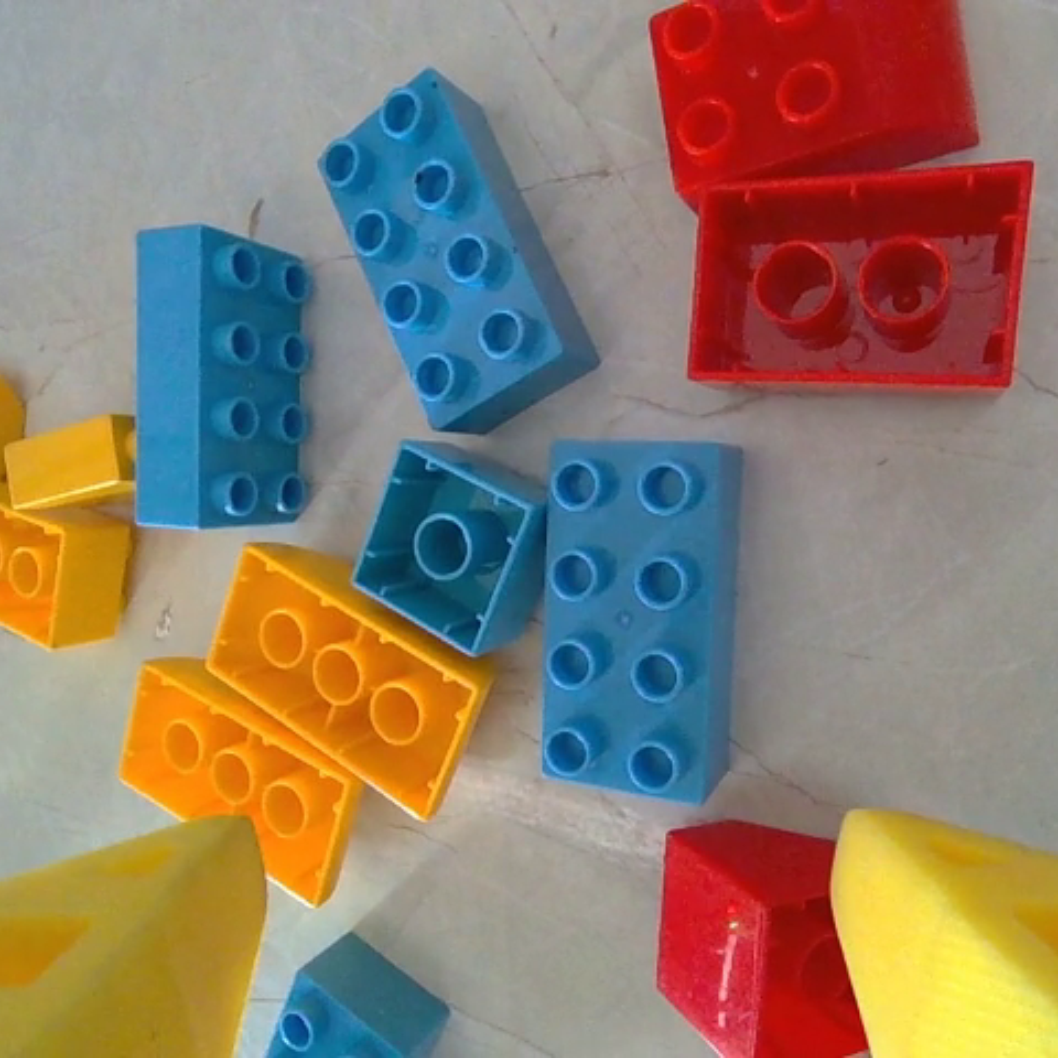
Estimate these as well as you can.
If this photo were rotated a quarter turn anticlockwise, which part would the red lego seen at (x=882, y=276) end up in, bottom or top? top
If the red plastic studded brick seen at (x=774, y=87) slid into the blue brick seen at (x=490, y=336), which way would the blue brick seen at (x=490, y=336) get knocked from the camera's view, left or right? left
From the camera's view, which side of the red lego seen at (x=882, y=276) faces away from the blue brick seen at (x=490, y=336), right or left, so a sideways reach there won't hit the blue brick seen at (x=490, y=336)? right
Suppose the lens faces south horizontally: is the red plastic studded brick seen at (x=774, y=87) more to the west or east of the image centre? west
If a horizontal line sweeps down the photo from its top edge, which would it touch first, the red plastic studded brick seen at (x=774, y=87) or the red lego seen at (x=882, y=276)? the red plastic studded brick
